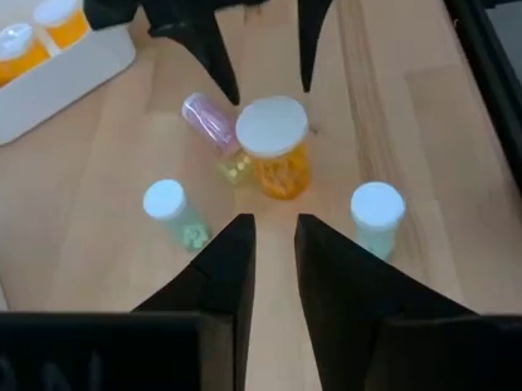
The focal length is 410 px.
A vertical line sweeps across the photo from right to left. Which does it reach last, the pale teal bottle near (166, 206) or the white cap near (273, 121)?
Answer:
The pale teal bottle.
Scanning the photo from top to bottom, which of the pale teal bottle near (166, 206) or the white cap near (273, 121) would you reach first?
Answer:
The white cap.
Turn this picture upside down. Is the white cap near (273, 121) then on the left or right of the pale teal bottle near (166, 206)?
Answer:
Left.
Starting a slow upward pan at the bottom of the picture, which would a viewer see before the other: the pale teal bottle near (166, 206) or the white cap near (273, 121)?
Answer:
The pale teal bottle.
